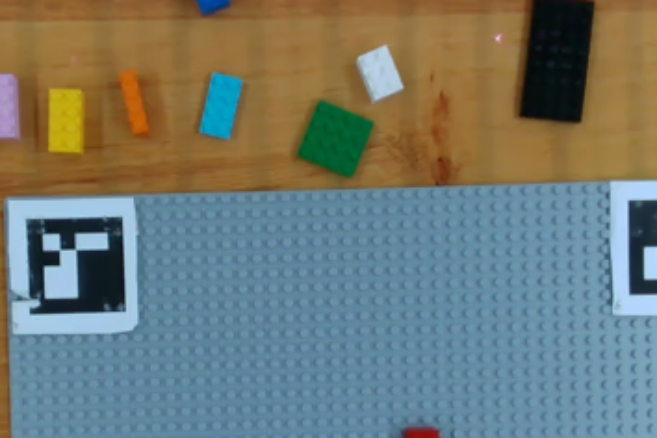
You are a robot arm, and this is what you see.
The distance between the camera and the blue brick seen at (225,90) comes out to 0.43 metres.
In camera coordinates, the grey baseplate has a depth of 0.43 metres.
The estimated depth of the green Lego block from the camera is 0.43 metres.
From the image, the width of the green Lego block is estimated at 0.03 metres.
